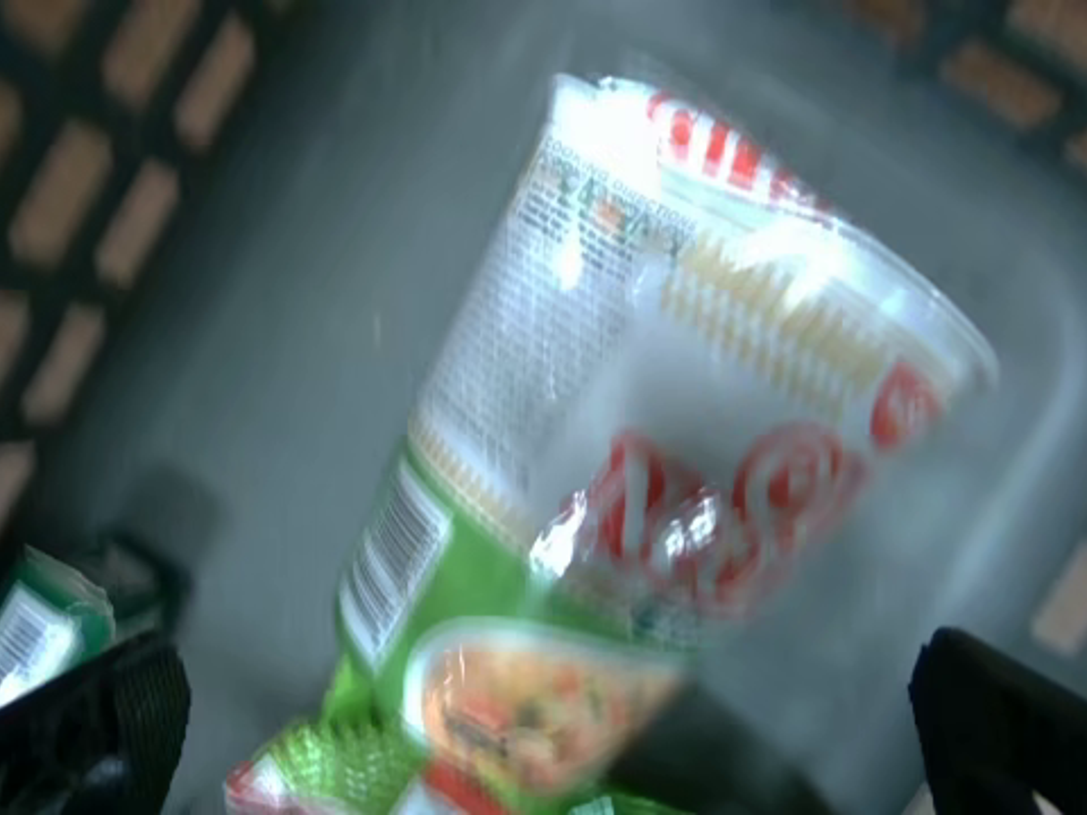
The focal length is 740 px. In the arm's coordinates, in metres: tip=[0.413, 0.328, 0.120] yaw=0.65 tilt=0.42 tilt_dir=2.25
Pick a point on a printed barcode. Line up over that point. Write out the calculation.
Printed barcode: pixel (404, 539)
Going straight down, the gripper lands at: (551, 608)
Gap right in the picture ≈ -0.027 m
Gap up in the picture ≈ 0.009 m
Picture right, in the arm's axes = (cos(yaw), sin(yaw)) = (cos(0.65), sin(0.65)) = (0.796, 0.605)
Picture up, in the arm's axes = (-sin(yaw), cos(yaw)) = (-0.605, 0.796)
Move = gap right × picture right + gap up × picture up = -0.027 × (0.796, 0.605) + 0.009 × (-0.605, 0.796) = (-0.027, -0.009) m
Target = tip + move = (0.413, 0.328) + (-0.027, -0.009) = (0.386, 0.319) m
Length of the move = √((-0.027)² + (-0.009)²) = 0.028 m
Lined up before moving (within 0.02 m)? 0.028 ≥ 0.02, so no
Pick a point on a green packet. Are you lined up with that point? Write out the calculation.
Green packet: pixel (50, 630)
Going straight down, the gripper lands at: (551, 608)
Gap right in the picture ≈ -0.111 m
Gap up in the picture ≈ -0.019 m
Picture right, in the arm's axes = (cos(yaw), sin(yaw)) = (cos(0.65), sin(0.65)) = (0.796, 0.605)
Picture up, in the arm's axes = (-sin(yaw), cos(yaw)) = (-0.605, 0.796)
Move = gap right × picture right + gap up × picture up = -0.111 × (0.796, 0.605) + (-0.019) × (-0.605, 0.796) = (-0.077, -0.082) m
Target = tip + move = (0.413, 0.328) + (-0.077, -0.082) = (0.336, 0.246) m
Length of the move = √((-0.077)² + (-0.082)²) = 0.112 m
Lined up (within 0.02 m)? 0.112 ≥ 0.02, so no
